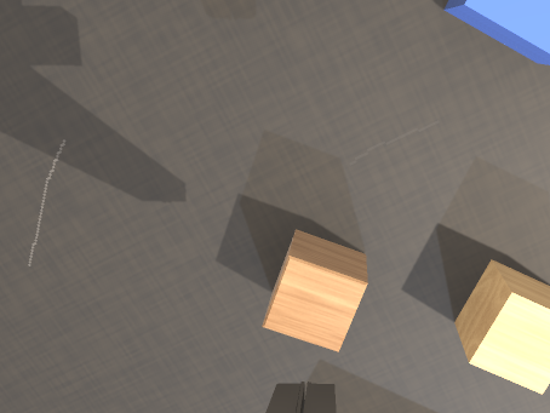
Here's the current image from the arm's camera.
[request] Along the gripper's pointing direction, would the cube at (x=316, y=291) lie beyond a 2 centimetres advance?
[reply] yes
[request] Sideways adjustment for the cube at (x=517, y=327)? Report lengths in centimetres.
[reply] right 5.9
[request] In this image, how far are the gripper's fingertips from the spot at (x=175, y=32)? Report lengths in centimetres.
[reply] 10.7
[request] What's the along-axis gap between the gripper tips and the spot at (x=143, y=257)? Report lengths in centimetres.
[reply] 6.0
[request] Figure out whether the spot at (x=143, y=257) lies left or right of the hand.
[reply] left
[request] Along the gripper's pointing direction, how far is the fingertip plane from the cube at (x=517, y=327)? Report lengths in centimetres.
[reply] 3.6
